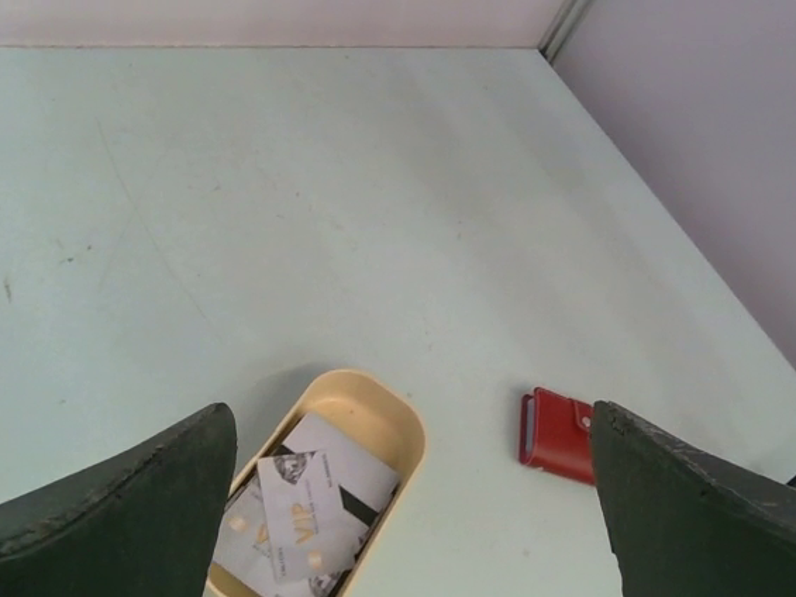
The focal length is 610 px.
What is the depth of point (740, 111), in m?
0.81
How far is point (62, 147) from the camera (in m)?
0.52
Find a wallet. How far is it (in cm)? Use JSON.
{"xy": [557, 416], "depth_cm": 54.2}
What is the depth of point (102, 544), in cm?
8.6
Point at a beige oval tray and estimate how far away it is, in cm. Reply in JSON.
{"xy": [345, 394], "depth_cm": 48.4}
